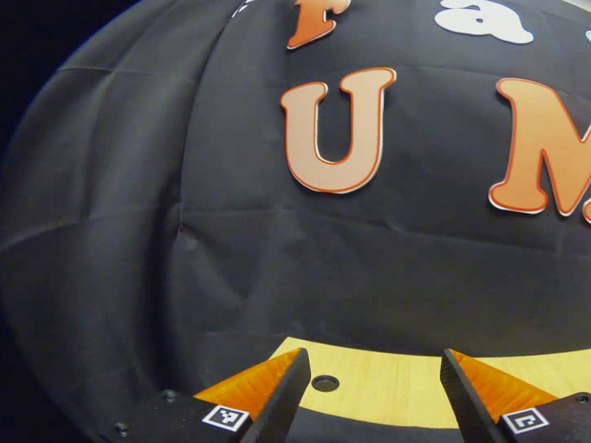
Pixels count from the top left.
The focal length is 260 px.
Operator: Which is at a greater distance from the camera, the spot at [540, 383] or the spot at [541, 407]?
Robot: the spot at [540, 383]
Operator: Find the depth of the spot at [289, 360]. A rough figure will do.
Robot: ~12 cm
Operator: camera-to-spot at [442, 403] minus camera-to-spot at [461, 414]? A rough figure will do.
Robot: ~19 cm
Operator: Is the spot at [296, 375] less than 5 cm from the camera?
Robot: no
Operator: Depth estimate for the spot at [458, 371], please. A rough figure will do.
Robot: ~9 cm
